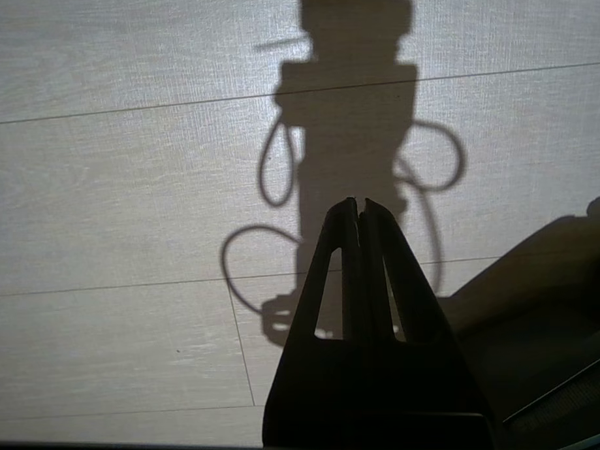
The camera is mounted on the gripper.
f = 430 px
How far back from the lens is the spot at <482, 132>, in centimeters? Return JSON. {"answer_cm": 41.4}
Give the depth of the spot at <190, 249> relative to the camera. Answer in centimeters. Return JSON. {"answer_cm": 48.6}
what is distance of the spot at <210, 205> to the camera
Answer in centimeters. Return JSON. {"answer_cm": 46.3}
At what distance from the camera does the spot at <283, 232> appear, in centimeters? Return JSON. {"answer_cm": 46.9}
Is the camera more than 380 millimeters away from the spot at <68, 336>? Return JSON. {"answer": true}
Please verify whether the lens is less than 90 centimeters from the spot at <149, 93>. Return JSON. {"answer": true}
